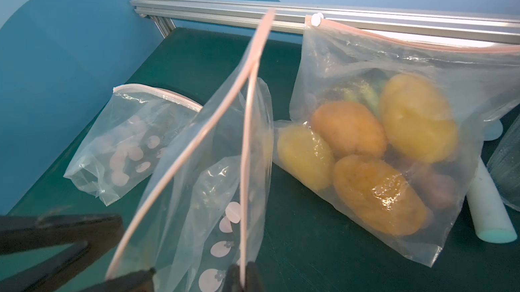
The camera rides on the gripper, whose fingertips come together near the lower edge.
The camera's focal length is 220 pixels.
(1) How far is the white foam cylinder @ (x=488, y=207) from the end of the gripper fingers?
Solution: About 10.6 in straight-line.
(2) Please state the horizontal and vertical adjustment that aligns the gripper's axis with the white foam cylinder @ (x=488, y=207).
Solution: Go 9.4 in to the right and 2.0 in down.
